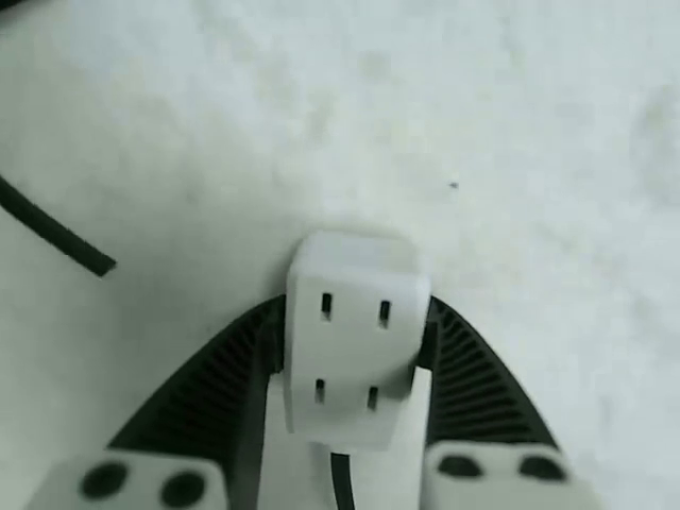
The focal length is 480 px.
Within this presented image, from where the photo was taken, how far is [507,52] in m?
0.12

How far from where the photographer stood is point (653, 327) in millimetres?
140

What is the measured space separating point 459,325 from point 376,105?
0.190 feet

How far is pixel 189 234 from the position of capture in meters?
0.14

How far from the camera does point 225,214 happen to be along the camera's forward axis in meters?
0.14

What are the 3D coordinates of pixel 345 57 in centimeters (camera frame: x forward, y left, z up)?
(11.7, -0.3, 4.6)

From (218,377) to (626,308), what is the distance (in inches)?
4.50

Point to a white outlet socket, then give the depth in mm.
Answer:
[354,345], 125 mm

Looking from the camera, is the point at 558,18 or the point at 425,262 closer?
the point at 558,18

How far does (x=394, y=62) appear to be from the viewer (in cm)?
11.7

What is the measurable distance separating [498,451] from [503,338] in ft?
0.24

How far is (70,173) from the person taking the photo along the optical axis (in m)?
0.14

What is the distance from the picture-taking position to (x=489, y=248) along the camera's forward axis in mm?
134

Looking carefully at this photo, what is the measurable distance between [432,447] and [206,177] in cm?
9.1

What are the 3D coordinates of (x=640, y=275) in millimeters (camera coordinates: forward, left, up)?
(134, -84, -8)

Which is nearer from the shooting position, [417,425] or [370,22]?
[370,22]

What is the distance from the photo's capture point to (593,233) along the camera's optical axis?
13.0cm
